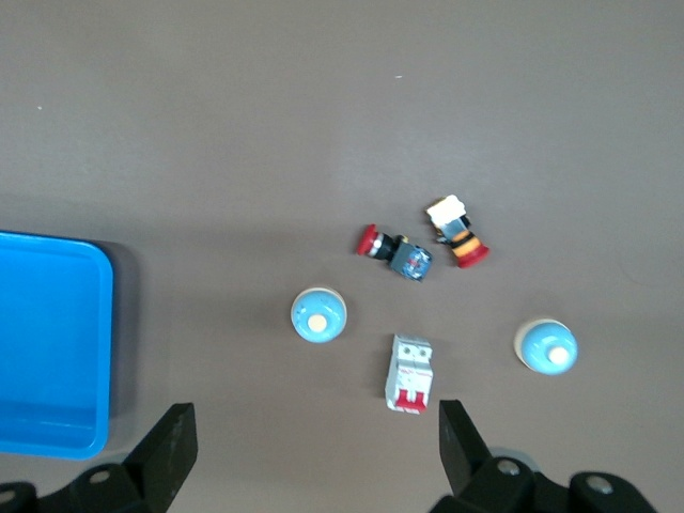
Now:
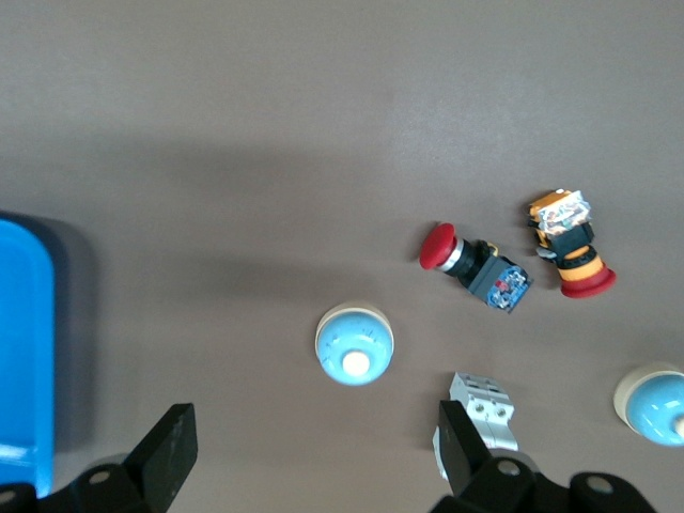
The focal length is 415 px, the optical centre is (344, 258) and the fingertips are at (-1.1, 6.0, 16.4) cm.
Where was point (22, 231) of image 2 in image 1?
[96, 248]
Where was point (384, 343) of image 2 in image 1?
[338, 310]
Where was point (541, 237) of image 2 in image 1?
[436, 229]
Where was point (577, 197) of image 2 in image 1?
[453, 199]
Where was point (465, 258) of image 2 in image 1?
[385, 245]
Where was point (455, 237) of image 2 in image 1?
[377, 232]
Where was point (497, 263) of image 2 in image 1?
[407, 247]
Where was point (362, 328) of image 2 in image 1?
[320, 300]
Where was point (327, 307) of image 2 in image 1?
[298, 290]
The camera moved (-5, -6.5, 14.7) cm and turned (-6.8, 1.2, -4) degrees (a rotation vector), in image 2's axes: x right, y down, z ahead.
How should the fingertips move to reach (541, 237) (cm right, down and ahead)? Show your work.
In image 1: (436, 229)
Lens distortion: small
Without the rotation = (436, 229) rotated by (6.8, -1.2, 4) degrees = (432, 185)
Shift in x = 432 - 541 = -109 px
Pixels from centre = 432 - 344 = 88 px
Depth = (focal length * move right - pixels from centre * move ahead) / shift = (415 * (-5) - 88 * 14.7) / (-109) = (-2075 - 1293.6) / (-109) = -3368.6 / (-109) = 30.9 cm
Right of the camera = (x - centre x) * depth / focal length = (541 - 344) * 30.9 / 415 = 14.7 cm
Down from the camera = (y - centre y) * depth / focal length = (237 - 258) * 30.9 / 415 = -1.6 cm
Offset = (right, down, depth) - fingertips = (14.7, -1.6, 30.9) - (-1.1, 6.0, 16.4) = (15.8, -7.6, 14.5) cm
Between the fingers? no
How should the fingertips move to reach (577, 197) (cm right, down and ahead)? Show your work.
In image 1: (453, 199)
Lens distortion: small
Without the rotation = (453, 199) rotated by (6.8, -1.2, 4) degrees = (452, 156)
Shift in x = 452 - 577 = -125 px
Pixels from centre = 452 - 344 = 108 px
Depth = (focal length * move right - pixels from centre * move ahead) / shift = (415 * (-5) - 108 * 14.7) / (-125) = (-2075 - 1587.6) / (-125) = -3662.6 / (-125) = 29.3 cm
Right of the camera ≈ 16.6 cm
Down from the camera ≈ -4.4 cm
Offset = (right, down, depth) - fingertips = (16.6, -4.4, 29.3) - (-1.1, 6.0, 16.4) = (17.7, -10.4, 12.9) cm
Between the fingers? no
